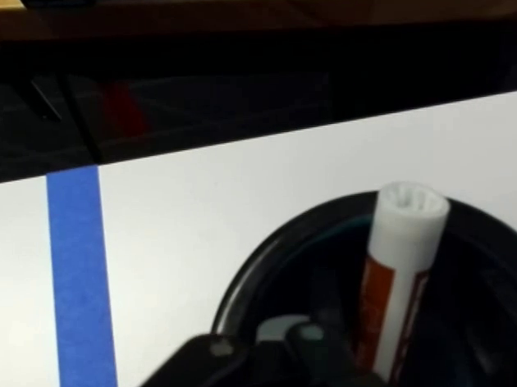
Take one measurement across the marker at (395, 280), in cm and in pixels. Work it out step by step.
Real size ≈ 1.7 cm
Endpoints: (364, 270), (423, 289)
Size in the image = √((423 - 364)² + (289 - 270)²) = 62 px
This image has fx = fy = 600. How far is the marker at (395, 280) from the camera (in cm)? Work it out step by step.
Distance = focal length · real size / size in the image = 600 · 1.7 / 62 = 16.5 cm
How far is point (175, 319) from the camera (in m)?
0.26
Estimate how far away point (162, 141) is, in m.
1.09
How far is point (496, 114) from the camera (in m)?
0.28
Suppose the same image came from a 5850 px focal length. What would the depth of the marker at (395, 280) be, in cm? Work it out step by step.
Distance = focal length · real size / size in the image = 5850 · 1.7 / 62 = 160.4 cm
